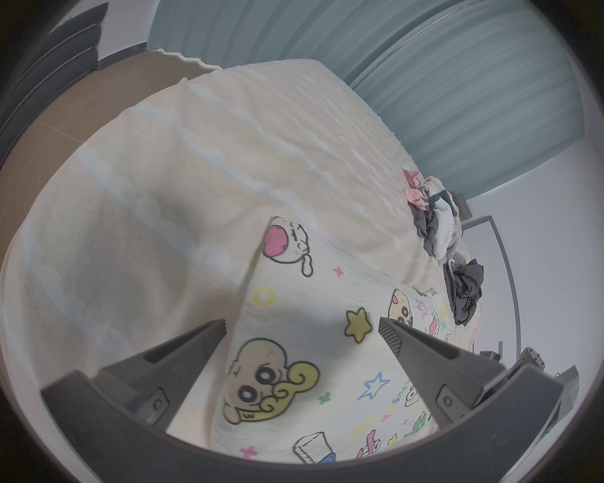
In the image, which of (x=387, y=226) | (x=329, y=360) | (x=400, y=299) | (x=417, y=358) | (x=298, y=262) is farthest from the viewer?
(x=387, y=226)

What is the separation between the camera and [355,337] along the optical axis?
0.287ft

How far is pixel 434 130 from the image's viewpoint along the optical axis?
897mm

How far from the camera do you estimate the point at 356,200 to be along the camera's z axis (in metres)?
0.23

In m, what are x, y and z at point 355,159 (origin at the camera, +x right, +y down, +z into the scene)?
(0.101, -0.156, 0.282)

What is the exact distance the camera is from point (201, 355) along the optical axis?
62 mm

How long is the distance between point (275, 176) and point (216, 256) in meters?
0.10

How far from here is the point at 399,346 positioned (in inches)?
2.63

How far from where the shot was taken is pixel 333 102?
36.3 cm

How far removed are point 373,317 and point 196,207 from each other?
144 millimetres

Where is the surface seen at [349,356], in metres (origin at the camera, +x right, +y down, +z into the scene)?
(0.028, 0.067, 0.081)

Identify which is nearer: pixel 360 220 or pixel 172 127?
pixel 172 127

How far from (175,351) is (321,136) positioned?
0.989ft

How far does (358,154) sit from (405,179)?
0.31m

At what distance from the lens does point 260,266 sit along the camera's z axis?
0.333 feet

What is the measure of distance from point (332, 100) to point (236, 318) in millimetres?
538

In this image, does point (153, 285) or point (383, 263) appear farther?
point (383, 263)

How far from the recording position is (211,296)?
88 mm

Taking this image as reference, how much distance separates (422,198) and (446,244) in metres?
0.16

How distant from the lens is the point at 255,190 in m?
0.13

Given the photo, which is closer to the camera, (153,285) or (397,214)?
(153,285)

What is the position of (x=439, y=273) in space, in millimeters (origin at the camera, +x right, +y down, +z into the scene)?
(437, 102, 420)

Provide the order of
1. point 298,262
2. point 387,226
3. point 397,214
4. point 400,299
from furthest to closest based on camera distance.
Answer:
point 397,214
point 387,226
point 400,299
point 298,262
